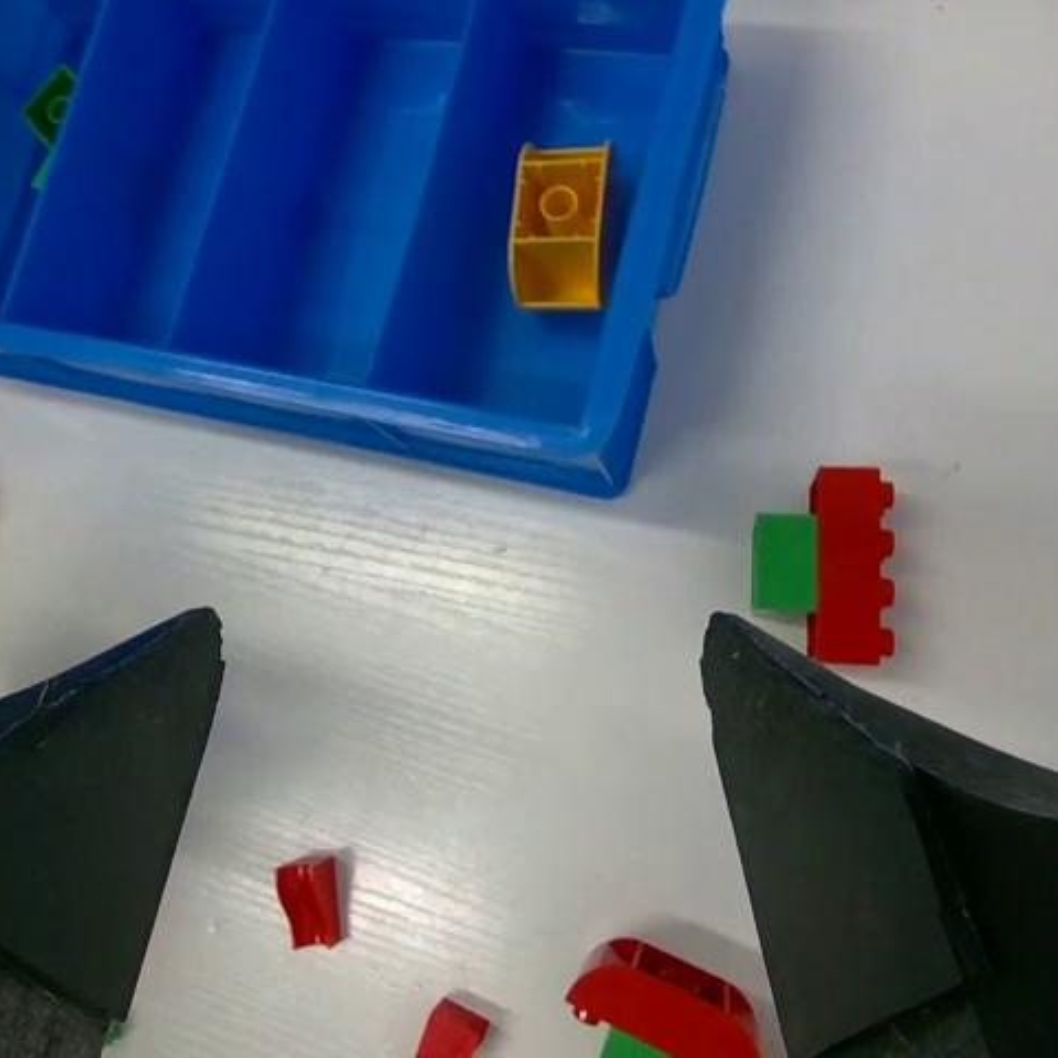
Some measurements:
Seen from the camera, is the motion left or right when the hand shifts sideways from where the yellow-orange lego at (563, 186) is to where the green brick at (787, 538) is? Format: JSON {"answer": "right"}
To make space for a caption beside the yellow-orange lego at (563, 186), away from the green brick at (787, 538), should the image be padded on the right or left edge? Format: JSON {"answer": "left"}
